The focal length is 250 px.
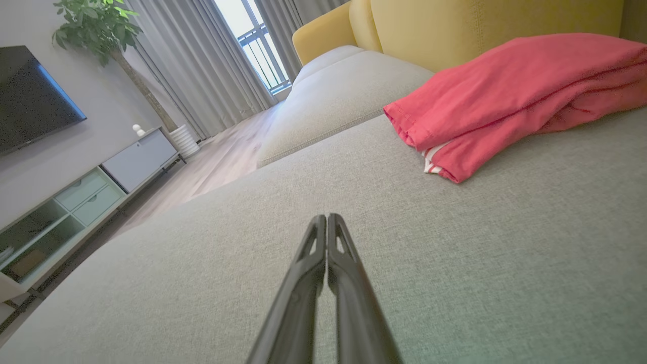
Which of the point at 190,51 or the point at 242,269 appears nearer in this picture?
the point at 242,269

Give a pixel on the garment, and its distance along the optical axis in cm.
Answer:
[510,96], 21.7 cm

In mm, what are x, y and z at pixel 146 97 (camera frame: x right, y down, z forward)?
(-2143, -1255, 2941)

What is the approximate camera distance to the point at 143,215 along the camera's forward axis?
2002 mm

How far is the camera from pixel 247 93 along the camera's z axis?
358.3 cm

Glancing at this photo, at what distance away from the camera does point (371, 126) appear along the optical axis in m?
0.405

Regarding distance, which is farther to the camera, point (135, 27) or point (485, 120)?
point (135, 27)

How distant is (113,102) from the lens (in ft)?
8.777

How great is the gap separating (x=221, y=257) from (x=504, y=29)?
0.632 m

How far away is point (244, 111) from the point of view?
3728mm

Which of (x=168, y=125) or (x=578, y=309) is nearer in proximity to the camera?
(x=578, y=309)

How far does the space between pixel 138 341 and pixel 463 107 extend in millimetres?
385

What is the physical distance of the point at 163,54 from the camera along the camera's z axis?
3284 millimetres

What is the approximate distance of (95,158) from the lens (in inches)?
90.17

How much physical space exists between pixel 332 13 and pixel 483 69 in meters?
2.640

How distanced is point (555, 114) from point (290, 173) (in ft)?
0.994

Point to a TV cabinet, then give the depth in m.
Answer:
(101, 177), 1.980 m

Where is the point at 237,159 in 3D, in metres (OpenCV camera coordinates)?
(-0.734, -0.359, 2.109)

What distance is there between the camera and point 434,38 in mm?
622
